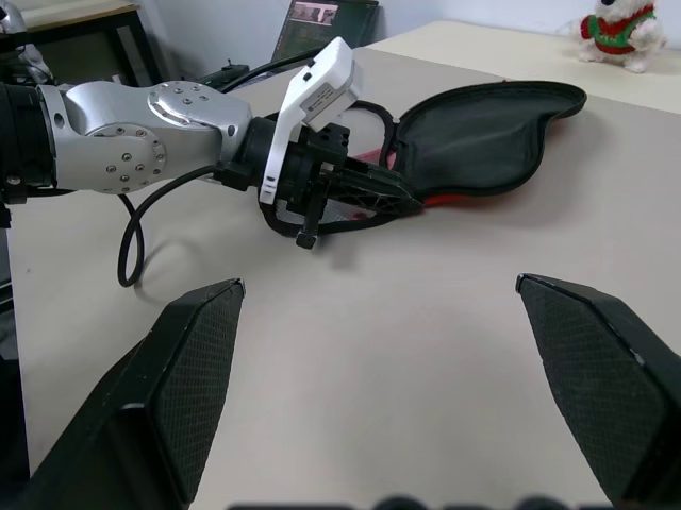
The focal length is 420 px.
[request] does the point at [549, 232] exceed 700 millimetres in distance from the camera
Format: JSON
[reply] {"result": false}
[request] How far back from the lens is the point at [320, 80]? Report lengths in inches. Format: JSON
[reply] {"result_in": 9.7}
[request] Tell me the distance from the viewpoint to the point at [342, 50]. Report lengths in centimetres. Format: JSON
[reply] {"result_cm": 25.0}
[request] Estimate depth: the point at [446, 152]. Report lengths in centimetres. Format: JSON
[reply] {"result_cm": 36.5}
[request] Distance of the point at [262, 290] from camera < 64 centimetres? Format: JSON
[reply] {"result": true}
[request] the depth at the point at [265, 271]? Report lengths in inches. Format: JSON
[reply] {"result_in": 12.3}
